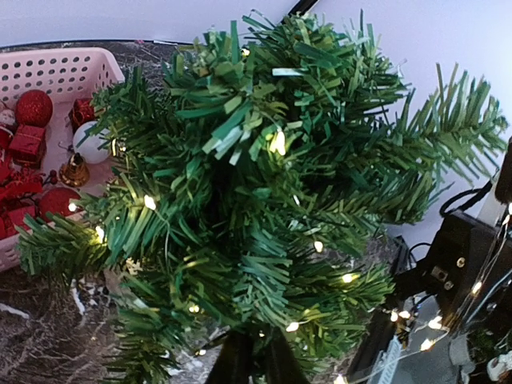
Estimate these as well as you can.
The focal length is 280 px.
Which object has the larger distance to the gripper's fingertips, the white ball or the pink basket seen at <64, 68>?
Options: the white ball | the pink basket
Answer:
the pink basket
With the gold bell as the fixed target, is the pink basket seen at <64, 68> moved down or up in the image?
Options: up | down
Answer:
down
Is the hand placed to the left of the gold bell?
Options: Yes | No
Answer:
No
Looking at this image, if the gripper moves 29 centimeters forward, will the fingertips travel beyond the gold bell?
Options: Yes | No
Answer:
Yes
